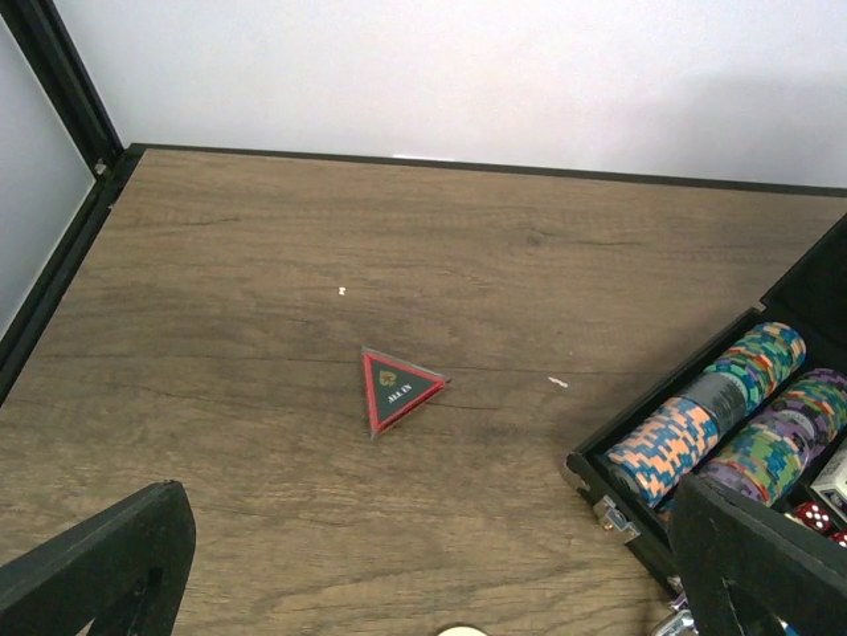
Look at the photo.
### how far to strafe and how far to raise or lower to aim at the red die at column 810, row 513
23.4 centimeters to the right, then 16.7 centimeters down

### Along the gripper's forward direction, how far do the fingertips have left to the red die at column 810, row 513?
16.5 centimeters

